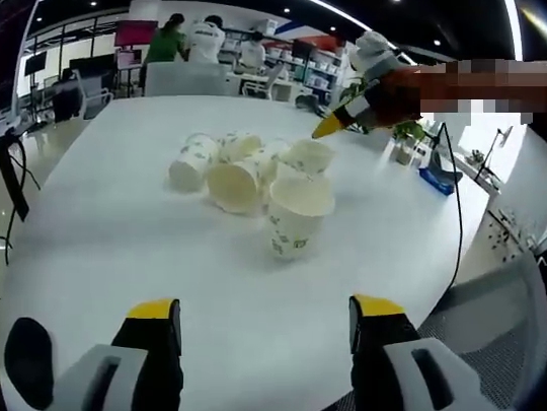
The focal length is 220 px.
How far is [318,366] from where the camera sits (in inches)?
6.30

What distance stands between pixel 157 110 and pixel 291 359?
0.83 m

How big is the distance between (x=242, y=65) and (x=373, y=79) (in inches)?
151.53

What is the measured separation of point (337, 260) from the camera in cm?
27.9

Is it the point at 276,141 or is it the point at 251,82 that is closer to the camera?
the point at 276,141

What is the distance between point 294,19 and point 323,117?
5.17 m

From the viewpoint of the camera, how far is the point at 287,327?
19.1 cm

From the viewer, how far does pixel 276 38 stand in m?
4.10

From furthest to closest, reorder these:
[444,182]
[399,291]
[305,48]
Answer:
[305,48] → [444,182] → [399,291]

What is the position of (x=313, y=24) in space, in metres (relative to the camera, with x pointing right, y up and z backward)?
(1.119, 4.675, -4.052)

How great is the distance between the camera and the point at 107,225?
0.747ft

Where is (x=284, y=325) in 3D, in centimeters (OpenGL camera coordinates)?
(1.2, -12.1, -19.3)

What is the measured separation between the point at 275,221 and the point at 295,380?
6.44 inches

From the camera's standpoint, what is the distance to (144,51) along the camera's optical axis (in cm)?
182.7

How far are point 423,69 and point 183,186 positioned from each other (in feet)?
1.34

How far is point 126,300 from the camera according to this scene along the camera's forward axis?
6.46 inches

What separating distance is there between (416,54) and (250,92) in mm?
4724

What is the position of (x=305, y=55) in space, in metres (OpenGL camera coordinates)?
(0.655, 2.890, -3.389)

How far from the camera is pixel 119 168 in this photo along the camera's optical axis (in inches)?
13.02

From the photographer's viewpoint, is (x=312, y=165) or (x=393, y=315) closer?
(x=393, y=315)

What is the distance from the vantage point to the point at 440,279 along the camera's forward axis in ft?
0.91

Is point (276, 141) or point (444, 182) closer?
point (276, 141)

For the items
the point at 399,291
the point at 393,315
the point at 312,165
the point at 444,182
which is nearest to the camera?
the point at 393,315
